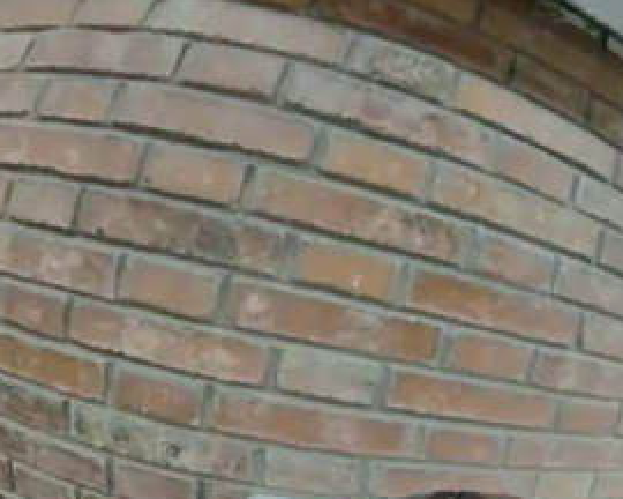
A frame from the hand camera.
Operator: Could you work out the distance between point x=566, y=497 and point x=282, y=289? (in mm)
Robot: 496 mm
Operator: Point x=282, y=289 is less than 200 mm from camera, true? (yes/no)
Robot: no
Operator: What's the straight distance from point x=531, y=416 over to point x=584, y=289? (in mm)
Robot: 185 mm
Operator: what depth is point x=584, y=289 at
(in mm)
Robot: 343 mm
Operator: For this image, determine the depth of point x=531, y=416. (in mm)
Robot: 339 mm
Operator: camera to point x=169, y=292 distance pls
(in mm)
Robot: 386 mm
